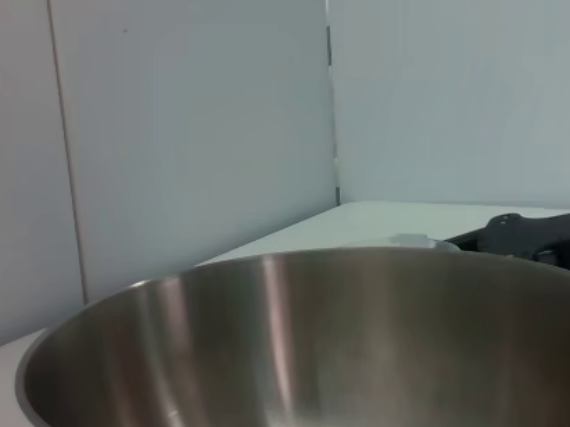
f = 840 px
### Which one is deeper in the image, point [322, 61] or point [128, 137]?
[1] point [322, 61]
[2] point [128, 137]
1

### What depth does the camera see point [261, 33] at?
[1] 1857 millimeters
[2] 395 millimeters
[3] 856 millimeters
3

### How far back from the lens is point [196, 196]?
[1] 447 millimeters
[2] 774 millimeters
2

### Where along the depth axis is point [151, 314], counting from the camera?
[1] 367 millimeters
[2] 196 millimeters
1

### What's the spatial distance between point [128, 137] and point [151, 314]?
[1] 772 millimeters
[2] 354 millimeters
2

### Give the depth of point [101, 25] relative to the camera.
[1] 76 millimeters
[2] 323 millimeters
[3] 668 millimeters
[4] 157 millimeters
3

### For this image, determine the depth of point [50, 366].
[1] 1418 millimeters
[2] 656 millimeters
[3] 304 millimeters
3

